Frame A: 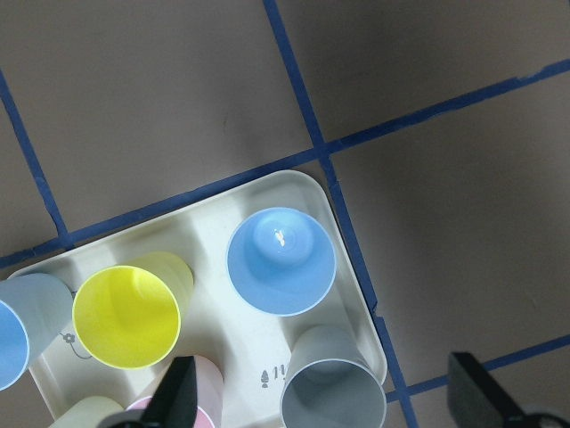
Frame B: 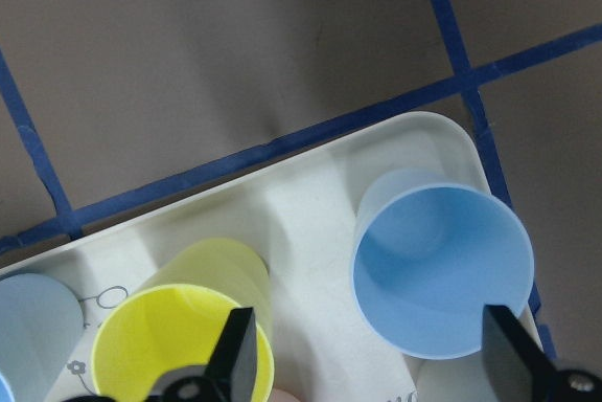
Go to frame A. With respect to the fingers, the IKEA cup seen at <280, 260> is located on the left.
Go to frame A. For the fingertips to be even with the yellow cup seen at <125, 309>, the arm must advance 0.16 m.
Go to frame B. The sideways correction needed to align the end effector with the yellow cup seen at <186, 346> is 0.09 m to the left.
